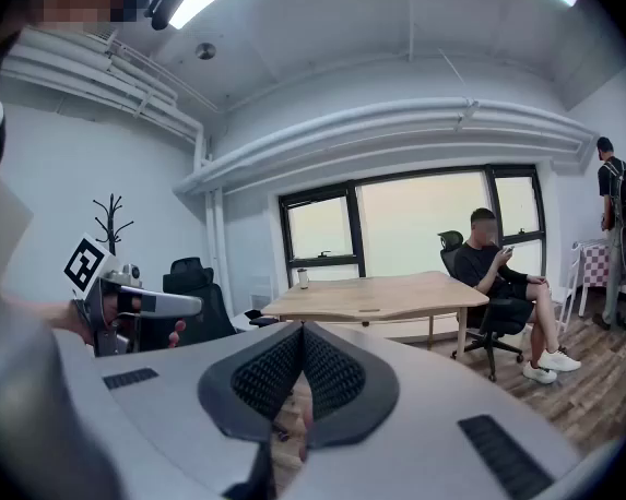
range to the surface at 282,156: 136.5 centimeters.
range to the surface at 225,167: 137.7 centimeters.
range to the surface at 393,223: 169.3 centimeters.
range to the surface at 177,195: 161.8 centimeters.
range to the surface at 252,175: 169.6 centimeters.
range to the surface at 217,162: 130.6 centimeters.
